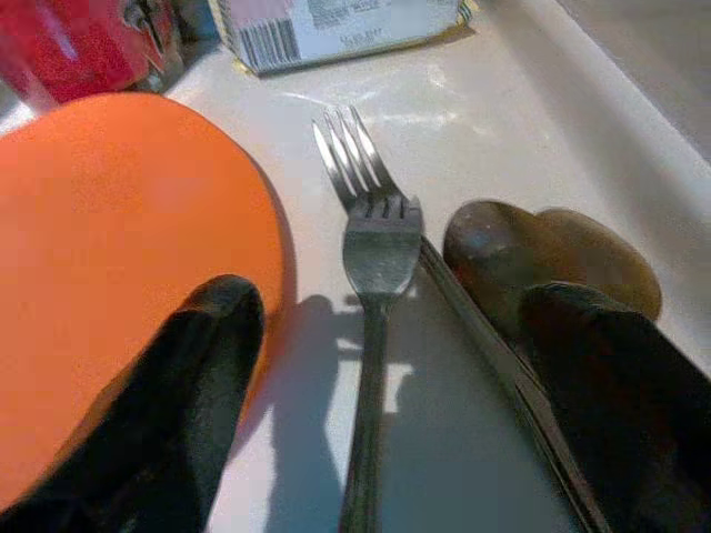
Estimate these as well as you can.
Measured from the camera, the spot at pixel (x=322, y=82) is 23.6 centimeters away.
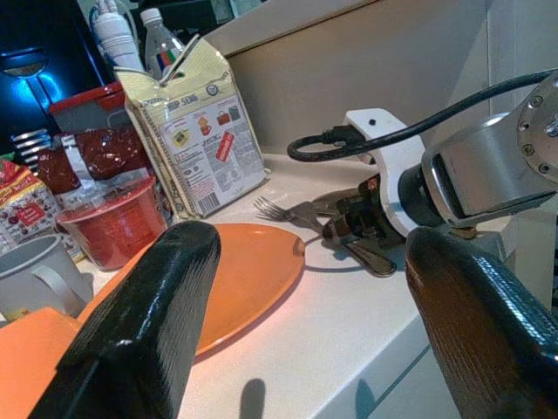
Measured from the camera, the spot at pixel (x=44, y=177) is 48.6 centimeters away.
